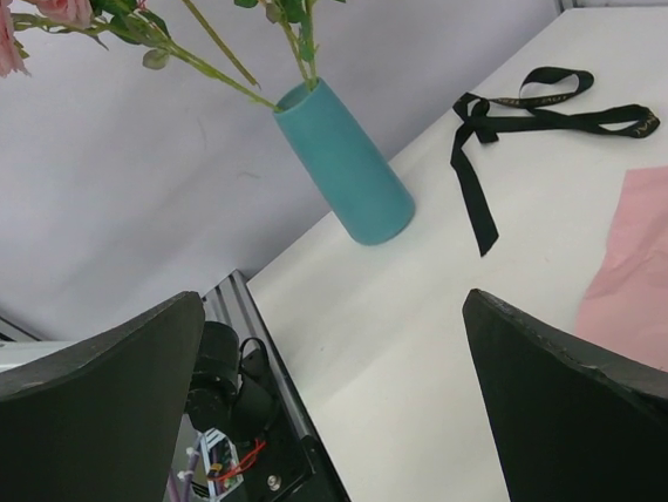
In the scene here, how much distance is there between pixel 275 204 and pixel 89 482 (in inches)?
26.70

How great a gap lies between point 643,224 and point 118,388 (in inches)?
18.46

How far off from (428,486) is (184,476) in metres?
0.292

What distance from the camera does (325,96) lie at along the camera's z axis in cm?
50.9

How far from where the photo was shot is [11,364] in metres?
0.408

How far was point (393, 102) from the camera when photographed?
0.744m

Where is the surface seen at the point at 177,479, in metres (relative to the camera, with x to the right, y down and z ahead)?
(-0.181, 0.263, 0.525)

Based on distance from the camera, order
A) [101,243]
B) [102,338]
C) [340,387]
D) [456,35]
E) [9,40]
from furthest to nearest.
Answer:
[456,35] > [101,243] > [340,387] > [9,40] > [102,338]

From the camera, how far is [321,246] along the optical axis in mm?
685

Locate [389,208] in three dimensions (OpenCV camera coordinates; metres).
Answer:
(0.071, -0.054, 0.584)

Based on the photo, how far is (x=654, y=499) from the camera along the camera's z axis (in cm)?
6.5

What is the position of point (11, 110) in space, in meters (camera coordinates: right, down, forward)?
(-0.404, -0.175, 0.568)

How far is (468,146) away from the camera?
653mm

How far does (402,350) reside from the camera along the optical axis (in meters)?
0.480

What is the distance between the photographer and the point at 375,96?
2.398 ft

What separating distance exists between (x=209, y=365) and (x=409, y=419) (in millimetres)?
193

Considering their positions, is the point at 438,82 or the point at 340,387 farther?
the point at 438,82

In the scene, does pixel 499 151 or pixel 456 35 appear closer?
pixel 499 151

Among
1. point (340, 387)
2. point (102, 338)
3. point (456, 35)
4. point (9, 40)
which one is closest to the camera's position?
point (102, 338)

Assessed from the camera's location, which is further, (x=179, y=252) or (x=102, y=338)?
(x=179, y=252)

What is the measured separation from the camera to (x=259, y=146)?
69.9 cm

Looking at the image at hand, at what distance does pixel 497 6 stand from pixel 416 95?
194mm

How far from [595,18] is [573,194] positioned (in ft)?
1.268
